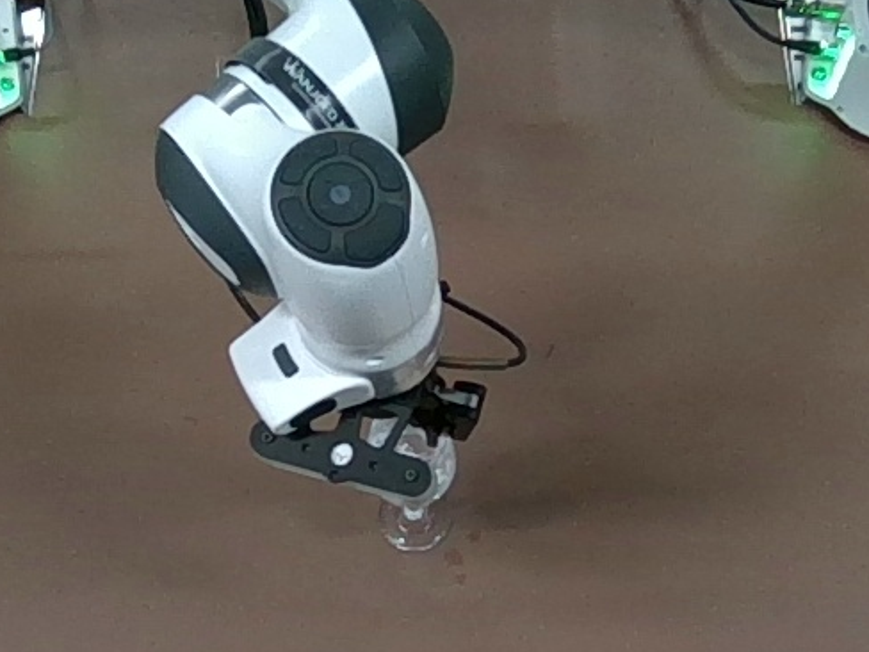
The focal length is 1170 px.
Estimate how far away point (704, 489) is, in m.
1.140
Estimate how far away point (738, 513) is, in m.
1.129
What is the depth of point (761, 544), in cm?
111.8
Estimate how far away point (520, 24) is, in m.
1.335
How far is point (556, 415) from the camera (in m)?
1.173
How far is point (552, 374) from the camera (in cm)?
118.6
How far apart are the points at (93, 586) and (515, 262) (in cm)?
54.3
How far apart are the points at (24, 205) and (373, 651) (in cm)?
63.0
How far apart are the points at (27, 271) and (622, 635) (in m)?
0.723
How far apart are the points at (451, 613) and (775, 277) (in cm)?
49.7
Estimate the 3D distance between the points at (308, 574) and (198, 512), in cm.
12.8
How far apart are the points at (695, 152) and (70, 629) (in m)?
0.825
